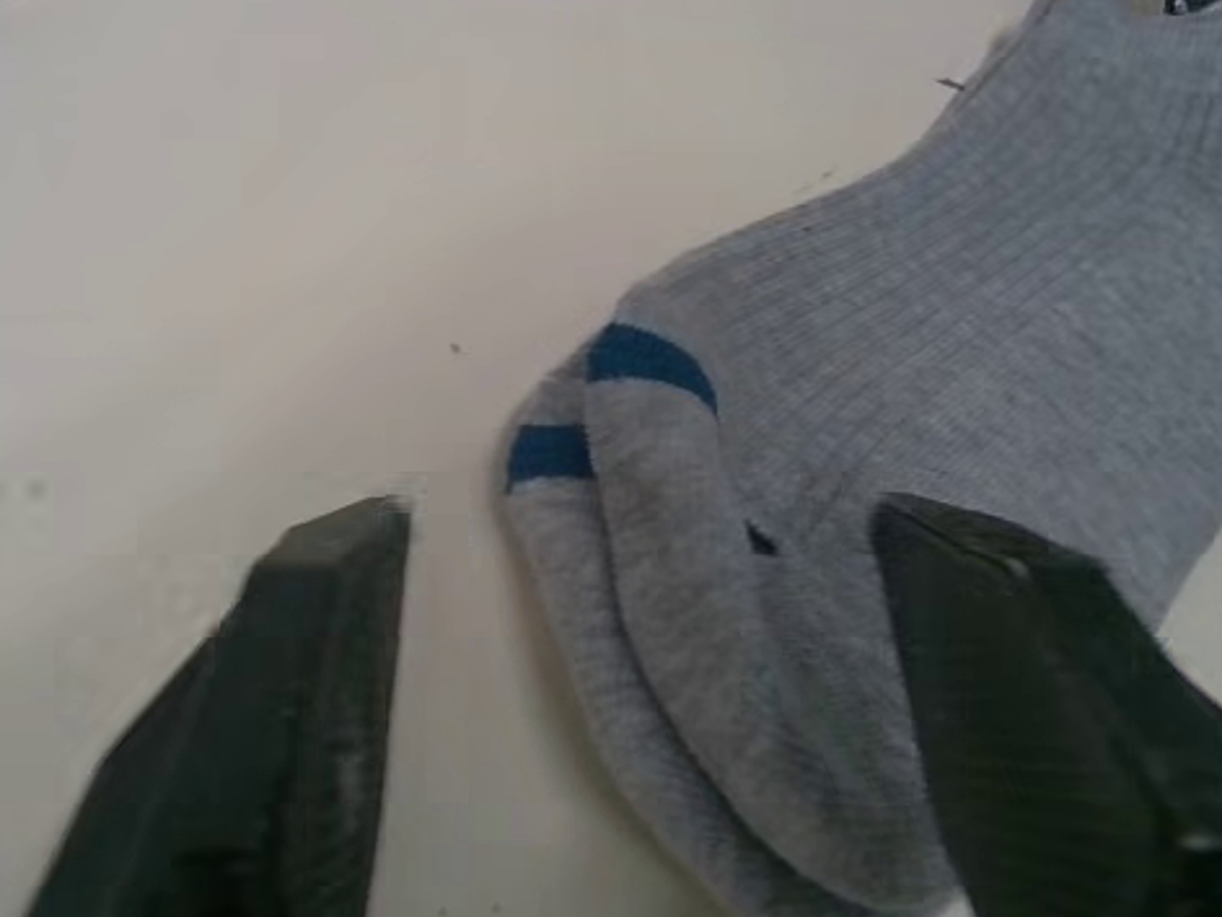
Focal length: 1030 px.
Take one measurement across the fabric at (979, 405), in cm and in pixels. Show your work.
Real span ≈ 7.8 cm
Edges: (766, 221), (1182, 580)
Span in pixels = √((1182 − 766)² + (580 − 221)²) = 549 px
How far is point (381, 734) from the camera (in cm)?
8.3
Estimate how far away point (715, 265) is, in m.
0.151
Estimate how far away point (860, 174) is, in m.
0.175
